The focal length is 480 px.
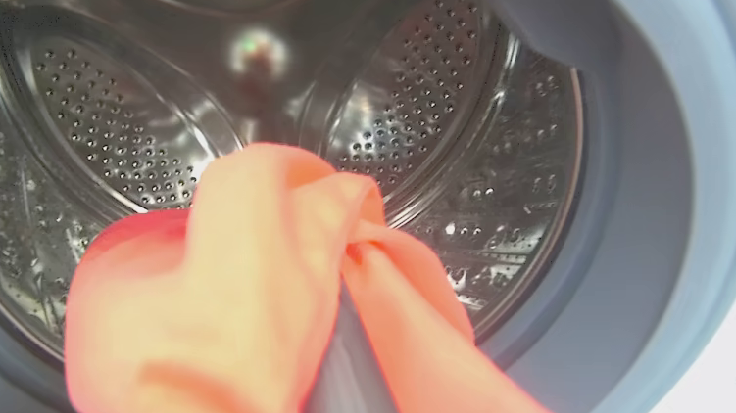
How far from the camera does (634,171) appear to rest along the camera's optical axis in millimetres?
219

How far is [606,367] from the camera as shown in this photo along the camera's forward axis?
0.24 meters

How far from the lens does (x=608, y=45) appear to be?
18.1cm

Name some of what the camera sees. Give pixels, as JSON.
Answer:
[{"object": "red garment", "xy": [218, 298]}]

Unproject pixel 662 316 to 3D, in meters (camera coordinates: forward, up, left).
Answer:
(0.211, -0.044, -0.116)

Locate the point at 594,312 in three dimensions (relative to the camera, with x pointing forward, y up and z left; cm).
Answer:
(24.7, -5.0, -10.6)

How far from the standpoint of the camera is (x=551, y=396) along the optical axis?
261 millimetres

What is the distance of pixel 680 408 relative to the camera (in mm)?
234

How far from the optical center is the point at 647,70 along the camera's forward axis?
17.5 centimetres

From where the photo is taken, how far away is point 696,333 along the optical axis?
0.671ft

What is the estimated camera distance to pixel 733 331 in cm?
21.0
